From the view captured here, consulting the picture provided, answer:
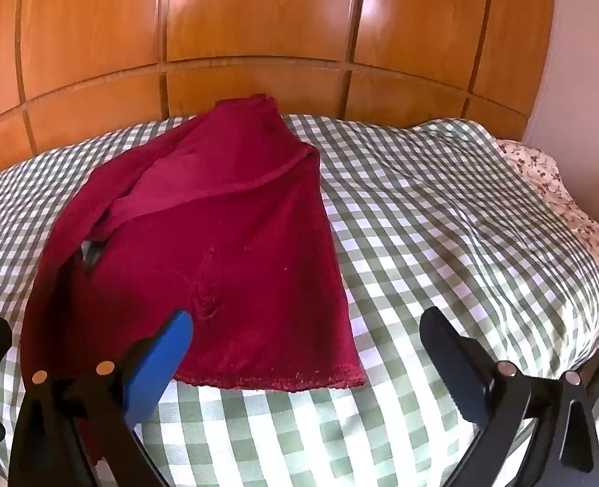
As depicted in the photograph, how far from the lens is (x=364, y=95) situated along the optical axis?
536 millimetres

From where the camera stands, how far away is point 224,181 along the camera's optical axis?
312 mm

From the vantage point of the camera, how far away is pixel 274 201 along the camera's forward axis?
30.4cm

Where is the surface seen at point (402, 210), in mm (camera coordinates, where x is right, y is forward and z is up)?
(130, 327, 41)

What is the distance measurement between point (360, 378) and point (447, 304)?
0.398ft

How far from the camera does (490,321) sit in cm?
19.6

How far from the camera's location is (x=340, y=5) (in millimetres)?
381

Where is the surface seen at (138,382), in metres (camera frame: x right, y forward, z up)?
(-0.047, 0.064, -0.041)

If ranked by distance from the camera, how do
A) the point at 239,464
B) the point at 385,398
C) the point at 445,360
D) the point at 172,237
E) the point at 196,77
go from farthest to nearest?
1. the point at 196,77
2. the point at 172,237
3. the point at 385,398
4. the point at 239,464
5. the point at 445,360

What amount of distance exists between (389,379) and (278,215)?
19.2 centimetres

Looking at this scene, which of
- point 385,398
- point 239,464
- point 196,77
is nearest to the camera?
point 239,464

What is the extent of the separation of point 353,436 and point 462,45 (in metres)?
0.751

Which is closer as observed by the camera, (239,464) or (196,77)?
(239,464)

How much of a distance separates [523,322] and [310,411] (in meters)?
0.235

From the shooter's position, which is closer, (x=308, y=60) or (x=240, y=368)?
(x=240, y=368)

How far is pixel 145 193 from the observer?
25.4 centimetres

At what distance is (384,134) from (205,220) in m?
0.410

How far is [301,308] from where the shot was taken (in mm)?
205

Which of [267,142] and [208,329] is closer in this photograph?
[208,329]

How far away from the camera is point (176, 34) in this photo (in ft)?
1.228

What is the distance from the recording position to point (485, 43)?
42.9 centimetres

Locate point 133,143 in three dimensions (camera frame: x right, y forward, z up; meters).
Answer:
(-0.308, 0.416, 0.180)

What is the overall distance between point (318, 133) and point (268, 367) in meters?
0.423
